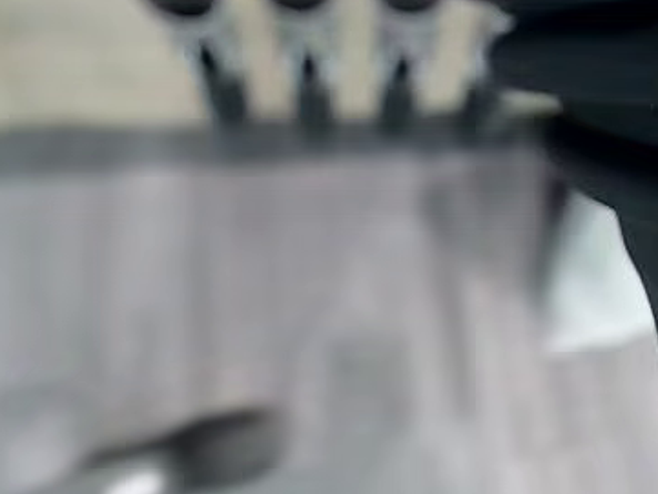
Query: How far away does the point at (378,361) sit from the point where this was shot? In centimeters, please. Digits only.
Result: 63.6
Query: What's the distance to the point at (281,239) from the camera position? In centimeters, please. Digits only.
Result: 64.7
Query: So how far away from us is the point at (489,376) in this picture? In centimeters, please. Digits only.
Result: 64.9
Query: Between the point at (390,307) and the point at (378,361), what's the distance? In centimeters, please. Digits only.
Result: 6.3
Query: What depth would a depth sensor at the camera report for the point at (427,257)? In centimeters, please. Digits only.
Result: 66.4
